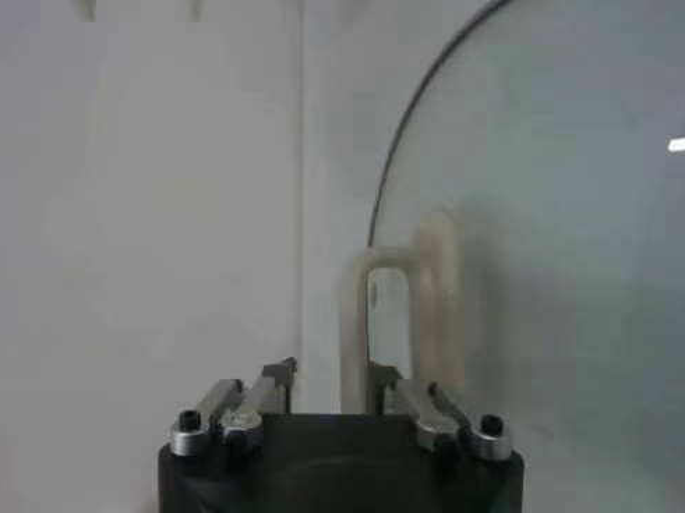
Measured from the camera, pixel (183, 297) sits behind pixel (642, 463) by 15.4 inches.
Of pixel (681, 254) and pixel (74, 219), the one with the larger depth is pixel (74, 219).
The distance from the camera to pixel (608, 124) comes out to 5.9 inches.
